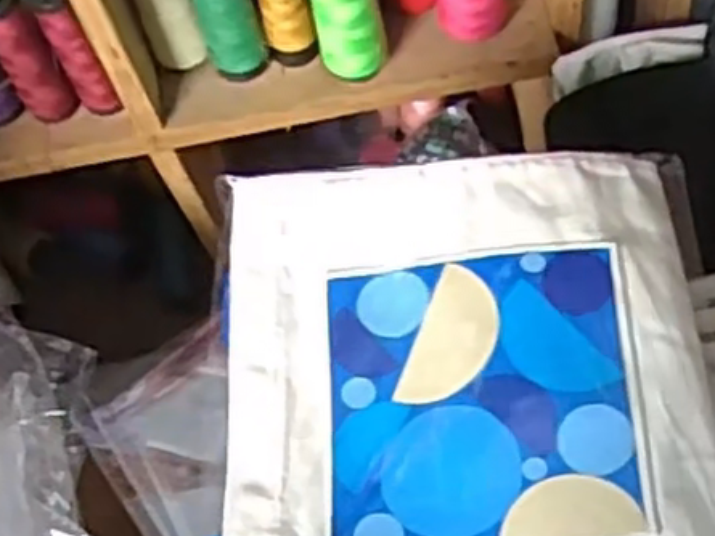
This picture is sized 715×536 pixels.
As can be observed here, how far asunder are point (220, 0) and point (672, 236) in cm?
40.1

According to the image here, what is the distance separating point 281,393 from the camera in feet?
1.798

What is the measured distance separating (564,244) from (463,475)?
13.6 centimetres

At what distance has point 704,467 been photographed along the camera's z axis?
49.0cm

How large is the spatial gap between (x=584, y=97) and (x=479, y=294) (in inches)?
13.76

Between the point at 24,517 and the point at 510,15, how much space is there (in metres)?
0.524

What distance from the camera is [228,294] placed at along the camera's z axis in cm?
57.6

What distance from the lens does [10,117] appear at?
2.845 ft

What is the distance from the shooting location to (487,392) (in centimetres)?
52.6

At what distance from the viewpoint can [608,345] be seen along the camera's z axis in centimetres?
52.4

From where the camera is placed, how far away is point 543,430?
0.509 metres

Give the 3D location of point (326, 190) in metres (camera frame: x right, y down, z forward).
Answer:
(-0.015, -0.041, 0.590)

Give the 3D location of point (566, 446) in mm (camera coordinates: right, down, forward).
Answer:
(103, 88, 503)

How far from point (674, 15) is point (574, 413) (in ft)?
1.437

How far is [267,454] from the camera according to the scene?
1.742 feet

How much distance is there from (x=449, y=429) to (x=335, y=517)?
2.82 inches

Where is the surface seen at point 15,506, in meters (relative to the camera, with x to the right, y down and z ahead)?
(-0.218, 0.156, 0.693)

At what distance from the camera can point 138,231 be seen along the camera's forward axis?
1.128 m
